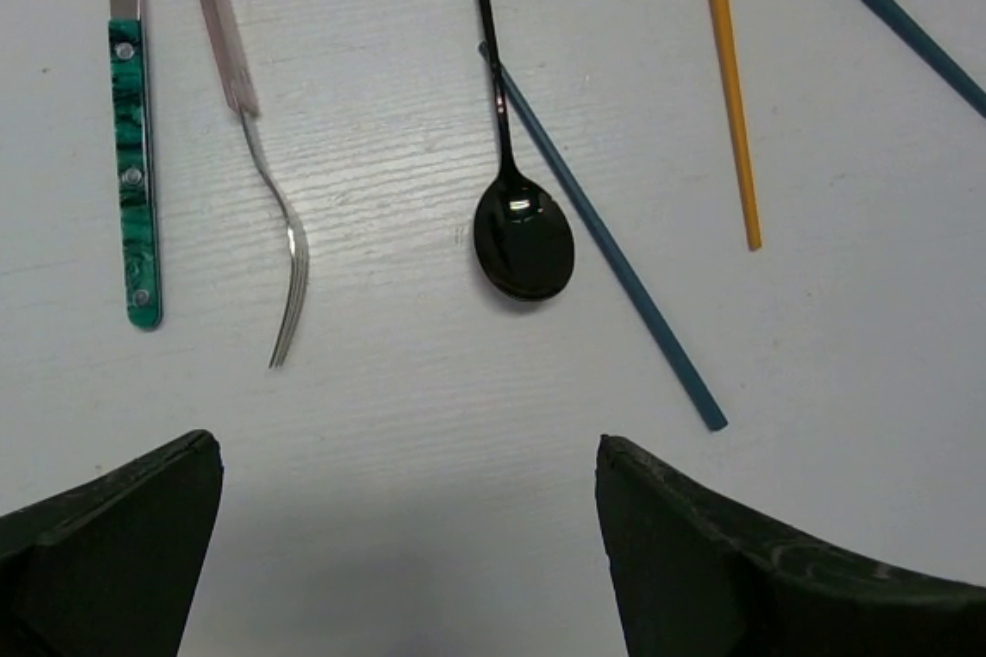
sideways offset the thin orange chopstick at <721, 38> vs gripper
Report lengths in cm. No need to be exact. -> Right: 12 cm.
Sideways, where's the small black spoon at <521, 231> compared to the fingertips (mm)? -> Right: 39 mm.
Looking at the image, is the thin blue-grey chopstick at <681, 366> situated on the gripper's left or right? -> Right.
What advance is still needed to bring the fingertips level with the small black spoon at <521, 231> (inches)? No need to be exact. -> 5 in.
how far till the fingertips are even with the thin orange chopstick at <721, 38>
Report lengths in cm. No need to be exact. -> 20 cm.
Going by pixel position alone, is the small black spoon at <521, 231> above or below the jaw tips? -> Above.
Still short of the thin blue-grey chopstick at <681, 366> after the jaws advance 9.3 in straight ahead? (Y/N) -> N.
